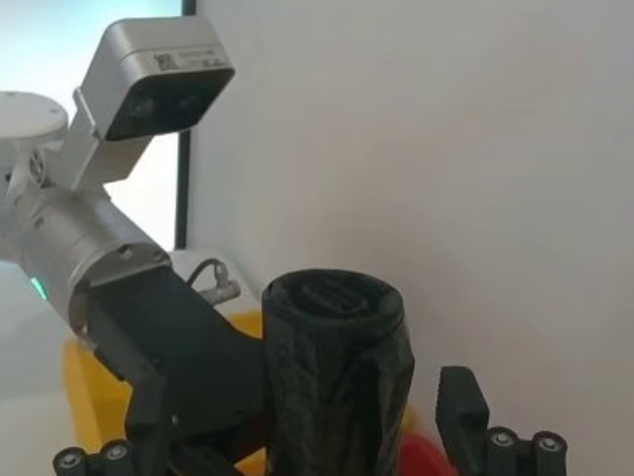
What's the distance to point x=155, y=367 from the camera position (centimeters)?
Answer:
23.3 cm
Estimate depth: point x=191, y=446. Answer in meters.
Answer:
0.206 m
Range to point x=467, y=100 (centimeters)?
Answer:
42.2 cm
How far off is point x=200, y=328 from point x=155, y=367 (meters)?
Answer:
0.030 m
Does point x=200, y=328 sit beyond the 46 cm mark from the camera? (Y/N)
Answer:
N
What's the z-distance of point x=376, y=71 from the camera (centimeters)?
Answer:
51.1 cm
